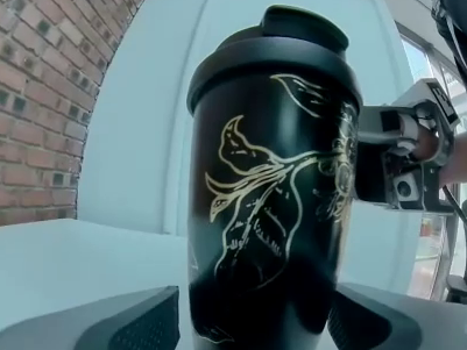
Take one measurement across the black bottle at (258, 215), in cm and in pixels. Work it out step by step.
True span: about 7.8 cm
Edge pixels: (187, 216), (348, 215)
Apparent span = sqrt((348 - 187)^2 + (216 - 215)^2) = 161 px
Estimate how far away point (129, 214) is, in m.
0.514
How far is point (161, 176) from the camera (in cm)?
51.9
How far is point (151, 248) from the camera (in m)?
0.475
